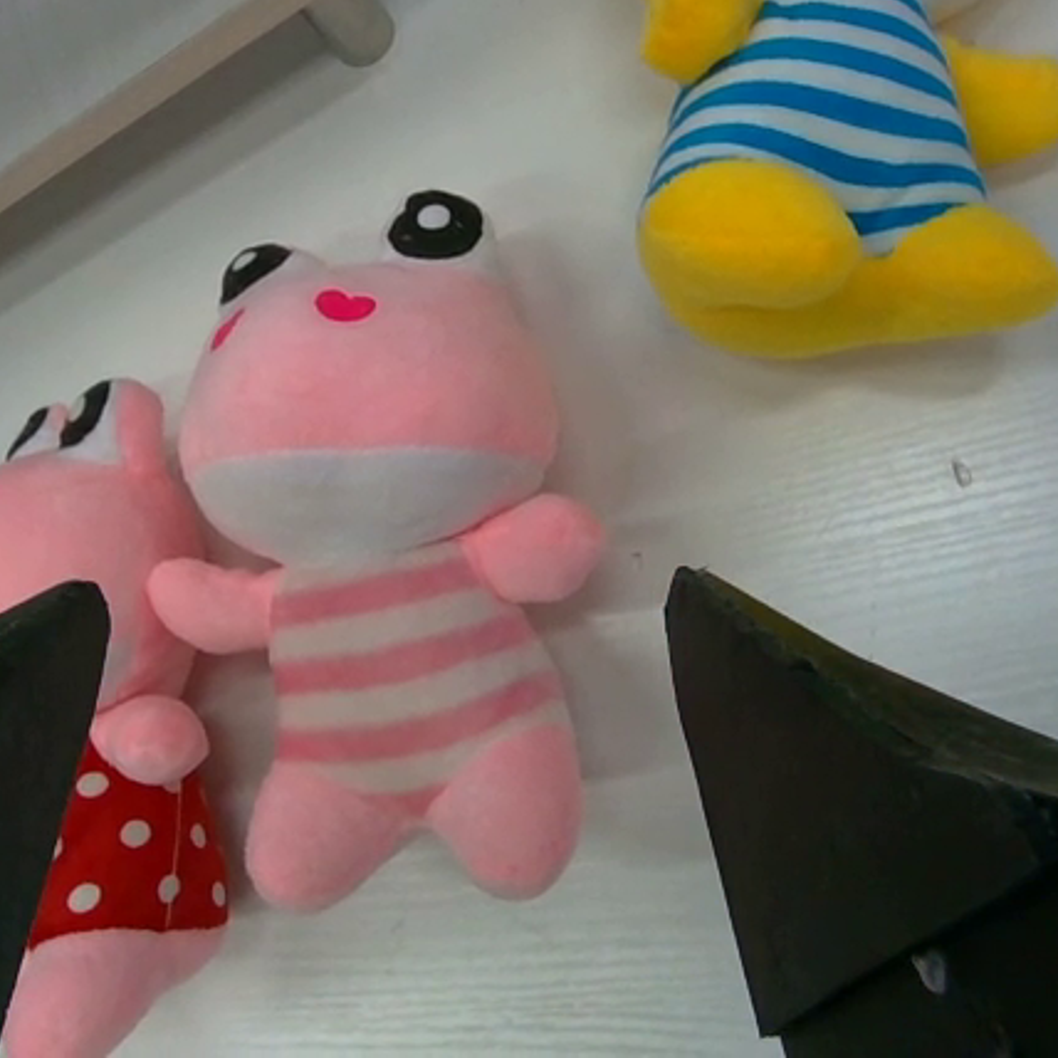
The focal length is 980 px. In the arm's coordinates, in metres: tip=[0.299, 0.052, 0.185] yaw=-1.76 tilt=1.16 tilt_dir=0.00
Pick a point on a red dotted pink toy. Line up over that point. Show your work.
Red dotted pink toy: at (92, 861)
Where the gripper would land: (614, 658)
Error right in the image ≈ -0.135 m
Error up in the image ≈ -0.056 m
Image right, in the arm's axes = (cos(yaw), sin(yaw)) = (cos(-1.76), sin(-1.76)) = (-0.188, -0.982)
Image up, in the arm's axes = (-sin(yaw), cos(yaw)) = (0.982, -0.188)
Move = error right × image right + error up × image up = -0.135 × (-0.188, -0.982) + (-0.056) × (0.982, -0.188) = (-0.030, 0.143) m
Goal = tip + move = (0.299, 0.052) + (-0.030, 0.143) = (0.269, 0.195) m
Length of the move = √((-0.030)² + 0.143²) = 0.146 m
Lined up before the move (within 0.02 m)? 0.146 ≥ 0.02, so no
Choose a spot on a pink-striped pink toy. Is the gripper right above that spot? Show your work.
Pink-striped pink toy: at (376, 614)
Where the gripper would land: (614, 658)
Error right in the image ≈ -0.046 m
Error up in the image ≈ 0.008 m
Image right, in the arm's axes = (cos(yaw), sin(yaw)) = (cos(-1.76), sin(-1.76)) = (-0.188, -0.982)
Image up, in the arm's axes = (-sin(yaw), cos(yaw)) = (0.982, -0.188)
Move = error right × image right + error up × image up = -0.046 × (-0.188, -0.982) + 0.008 × (0.982, -0.188) = (0.017, 0.044) m
Goal = tip + move = (0.299, 0.052) + (0.017, 0.044) = (0.316, 0.096) m
Length of the move = √(0.017² + 0.044²) = 0.047 m
Lined up (within 0.02 m)? 0.047 ≥ 0.02, so no
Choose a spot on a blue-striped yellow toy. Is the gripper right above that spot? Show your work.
Blue-striped yellow toy: at (834, 117)
Where the gripper would land: (614, 658)
Error right in the image ≈ 0.075 m
Error up in the image ≈ 0.118 m
Image right, in the arm's axes = (cos(yaw), sin(yaw)) = (cos(-1.76), sin(-1.76)) = (-0.188, -0.982)
Image up, in the arm's axes = (-sin(yaw), cos(yaw)) = (0.982, -0.188)
Move = error right × image right + error up × image up = 0.075 × (-0.188, -0.982) + 0.118 × (0.982, -0.188) = (0.102, -0.096) m
Goal = tip + move = (0.299, 0.052) + (0.102, -0.096) = (0.401, -0.044) m
Length of the move = √(0.102² + (-0.096)²) = 0.140 m
Lined up (within 0.02 m)? 0.140 ≥ 0.02, so no
